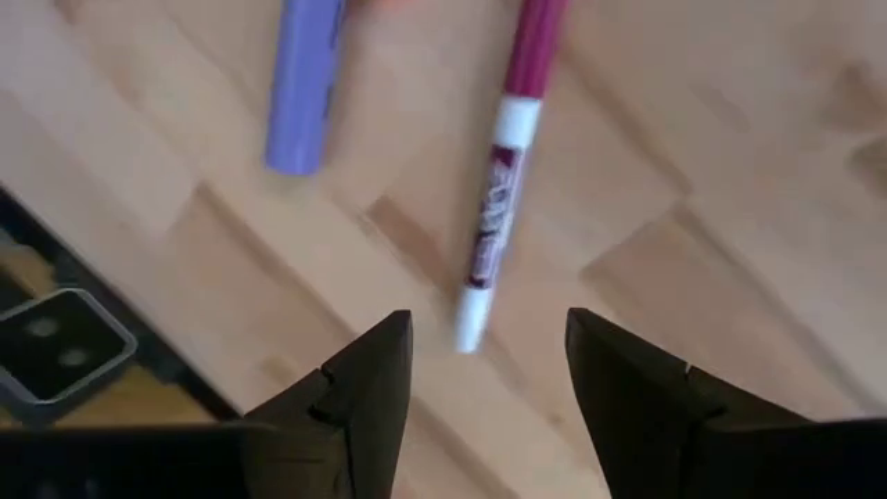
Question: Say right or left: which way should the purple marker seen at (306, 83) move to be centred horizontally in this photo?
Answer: right

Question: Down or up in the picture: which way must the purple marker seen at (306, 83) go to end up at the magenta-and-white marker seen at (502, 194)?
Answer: down

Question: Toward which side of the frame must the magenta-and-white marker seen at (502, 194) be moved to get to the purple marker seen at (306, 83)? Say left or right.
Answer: left

